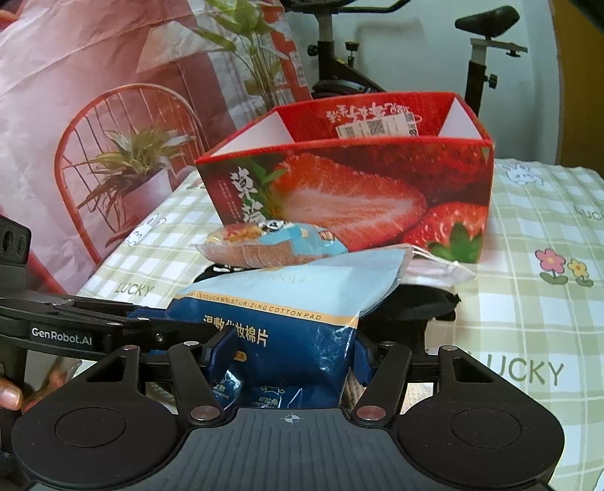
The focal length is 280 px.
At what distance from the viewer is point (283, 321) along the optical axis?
12.5 cm

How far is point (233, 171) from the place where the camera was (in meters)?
0.287

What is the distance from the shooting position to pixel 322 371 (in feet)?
0.368

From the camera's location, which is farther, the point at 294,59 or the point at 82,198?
the point at 294,59

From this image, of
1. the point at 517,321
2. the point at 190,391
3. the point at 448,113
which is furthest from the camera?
the point at 448,113

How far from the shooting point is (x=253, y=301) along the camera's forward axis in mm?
140

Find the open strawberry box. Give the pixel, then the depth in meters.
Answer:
(351, 196), 0.252 meters

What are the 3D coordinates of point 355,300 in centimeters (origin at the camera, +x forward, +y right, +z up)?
(12.7, 3.1, -1.7)

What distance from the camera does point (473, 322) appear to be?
19.9cm

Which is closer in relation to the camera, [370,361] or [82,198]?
[370,361]

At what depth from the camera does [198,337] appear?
0.143 metres

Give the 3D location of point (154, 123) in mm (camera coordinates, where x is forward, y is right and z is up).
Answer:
(578, -334, 349)

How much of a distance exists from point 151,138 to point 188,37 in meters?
0.318

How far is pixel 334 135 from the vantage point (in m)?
0.432

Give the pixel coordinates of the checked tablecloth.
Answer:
(536, 310)

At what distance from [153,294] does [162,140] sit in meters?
0.455

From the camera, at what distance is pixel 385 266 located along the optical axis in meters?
0.144

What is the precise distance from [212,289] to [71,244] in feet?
1.854
